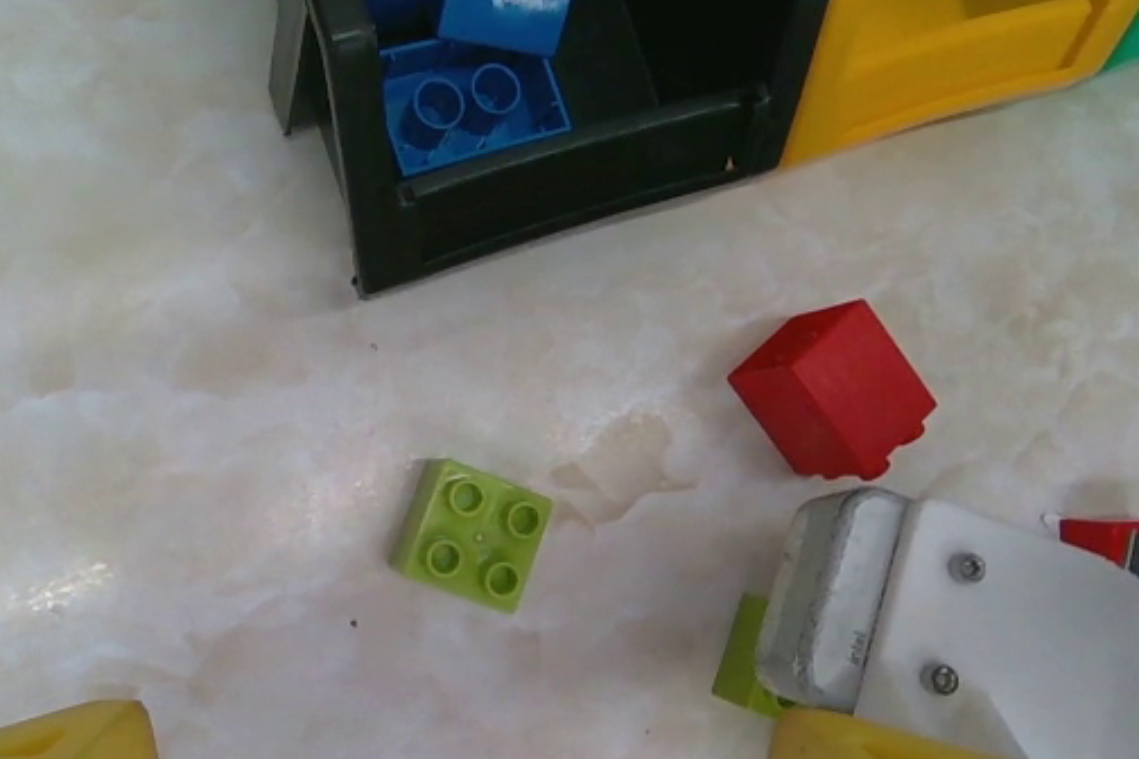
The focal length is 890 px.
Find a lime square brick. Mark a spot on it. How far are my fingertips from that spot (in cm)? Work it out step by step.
Where the fingertips would meet: pixel (462, 751), depth ≈ 9.4 cm
Lime square brick: pixel (473, 531), depth ≈ 22.5 cm
Forward = object depth - fingertip depth = 22.5 - 9.4 = 13.1 cm
Right of the fingertips ≈ 0.4 cm
Down from the fingertips ≈ -0.8 cm
Straight-line distance = sqrt(forward^2 + right^2 + down^2) = sqrt(13.1^2 + 0.4^2 + (-0.8)^2) = 13.1 cm
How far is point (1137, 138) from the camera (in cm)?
31.5
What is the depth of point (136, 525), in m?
0.224
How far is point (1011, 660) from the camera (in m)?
0.152
